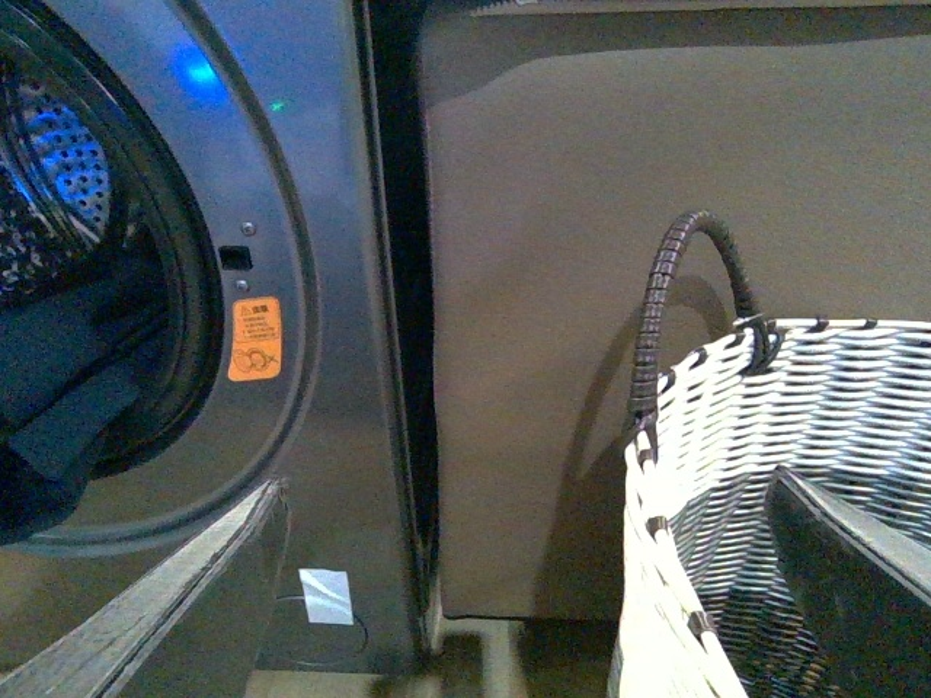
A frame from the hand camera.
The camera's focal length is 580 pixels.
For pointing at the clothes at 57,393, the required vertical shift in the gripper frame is down.
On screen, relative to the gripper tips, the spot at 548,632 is lower.
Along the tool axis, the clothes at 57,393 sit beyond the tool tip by 23 centimetres.
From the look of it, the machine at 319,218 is 31 centimetres from the camera.
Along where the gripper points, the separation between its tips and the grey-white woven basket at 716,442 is 18 centimetres.
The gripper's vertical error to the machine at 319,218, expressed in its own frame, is 2 centimetres down.
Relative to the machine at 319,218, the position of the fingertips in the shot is lower.
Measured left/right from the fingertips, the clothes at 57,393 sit 27 centimetres to the left.
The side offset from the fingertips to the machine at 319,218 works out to 9 centimetres to the left.
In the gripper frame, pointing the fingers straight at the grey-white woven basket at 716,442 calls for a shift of 13 centimetres to the right and 13 centimetres down.
